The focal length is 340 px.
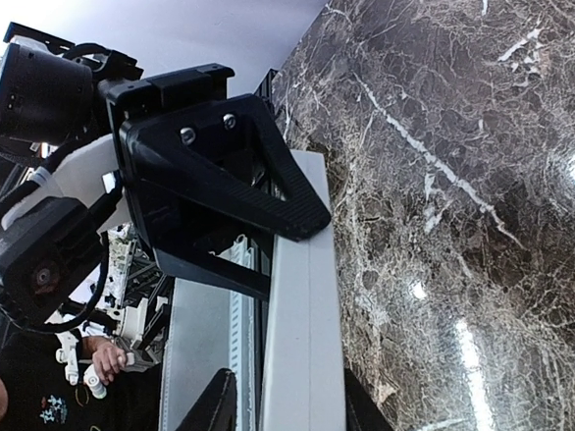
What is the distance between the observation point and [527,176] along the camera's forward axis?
0.154 meters

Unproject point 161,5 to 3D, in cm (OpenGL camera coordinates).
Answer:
(-24.3, 40.5, -53.1)

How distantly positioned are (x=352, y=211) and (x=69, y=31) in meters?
0.691

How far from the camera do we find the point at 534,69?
0.159 m

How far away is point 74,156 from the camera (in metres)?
0.131

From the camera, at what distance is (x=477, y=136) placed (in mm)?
192

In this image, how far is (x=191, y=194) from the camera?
12.2cm

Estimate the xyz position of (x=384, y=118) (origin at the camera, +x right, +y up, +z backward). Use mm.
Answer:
(87, 87, -287)

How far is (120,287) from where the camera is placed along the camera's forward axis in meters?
3.074

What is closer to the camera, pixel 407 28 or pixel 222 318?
pixel 407 28

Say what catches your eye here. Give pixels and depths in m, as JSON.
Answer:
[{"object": "remote control", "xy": [300, 330], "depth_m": 0.085}]

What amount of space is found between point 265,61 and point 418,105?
48.8 centimetres

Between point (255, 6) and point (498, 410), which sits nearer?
point (498, 410)

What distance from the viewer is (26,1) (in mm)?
452

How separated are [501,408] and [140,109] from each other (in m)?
0.223

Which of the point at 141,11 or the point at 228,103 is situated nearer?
the point at 228,103

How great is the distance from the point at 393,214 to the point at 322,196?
0.427 ft

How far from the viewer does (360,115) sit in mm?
324
